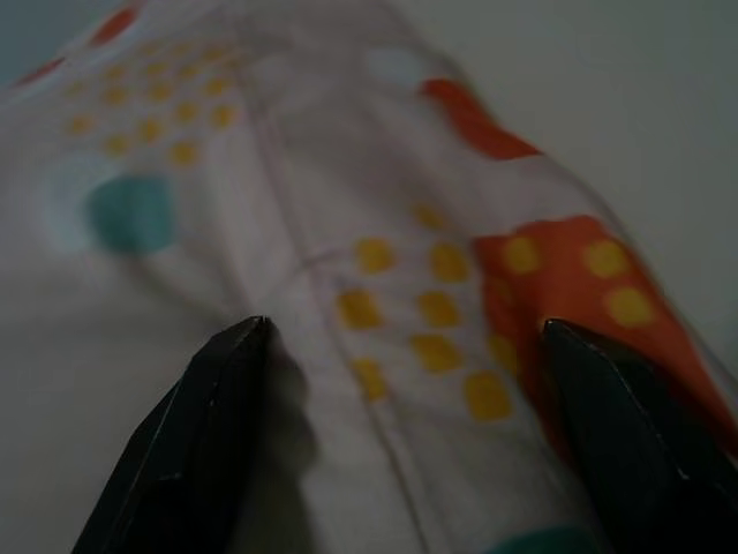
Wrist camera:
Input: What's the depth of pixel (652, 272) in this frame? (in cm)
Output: That's 11.3 cm.
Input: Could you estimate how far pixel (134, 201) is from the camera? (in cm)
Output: Its depth is about 12.5 cm.
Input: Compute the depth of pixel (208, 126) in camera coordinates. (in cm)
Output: That's 13.1 cm.
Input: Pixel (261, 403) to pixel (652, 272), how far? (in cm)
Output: The distance is about 9.7 cm.
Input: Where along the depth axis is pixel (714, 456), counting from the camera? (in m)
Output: Around 0.065 m.
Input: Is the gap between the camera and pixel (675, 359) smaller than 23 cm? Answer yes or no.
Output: Yes
